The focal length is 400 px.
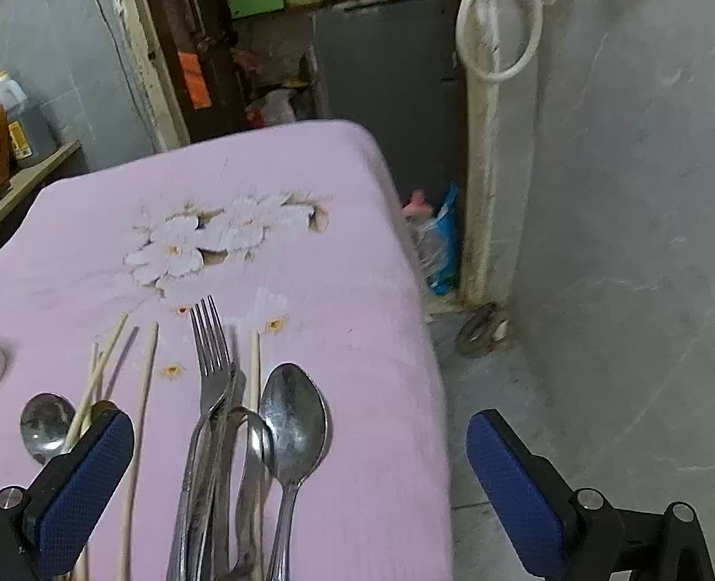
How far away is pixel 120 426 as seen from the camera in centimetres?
9.1

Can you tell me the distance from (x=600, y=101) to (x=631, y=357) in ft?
1.39

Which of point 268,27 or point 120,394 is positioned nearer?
point 120,394

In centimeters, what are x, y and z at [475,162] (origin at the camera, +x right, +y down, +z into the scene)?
(30.0, -31.4, 92.1)

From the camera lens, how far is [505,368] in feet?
3.45

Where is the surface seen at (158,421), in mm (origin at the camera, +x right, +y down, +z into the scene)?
(-105, 71, 186)

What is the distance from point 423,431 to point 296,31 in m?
2.01

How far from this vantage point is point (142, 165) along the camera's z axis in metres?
0.46

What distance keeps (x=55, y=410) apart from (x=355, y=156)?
349 mm

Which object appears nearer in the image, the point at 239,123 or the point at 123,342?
the point at 123,342

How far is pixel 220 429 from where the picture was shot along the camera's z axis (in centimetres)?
18.0

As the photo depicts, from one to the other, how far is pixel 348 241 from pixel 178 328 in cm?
13.6

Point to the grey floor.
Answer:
[497, 402]

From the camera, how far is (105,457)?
3.15 inches

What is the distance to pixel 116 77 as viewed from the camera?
656 mm

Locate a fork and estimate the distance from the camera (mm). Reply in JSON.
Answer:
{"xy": [209, 373], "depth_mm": 207}

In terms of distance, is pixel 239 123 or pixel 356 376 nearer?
pixel 356 376

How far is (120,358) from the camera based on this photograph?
0.22 metres

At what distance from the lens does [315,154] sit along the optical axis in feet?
1.35
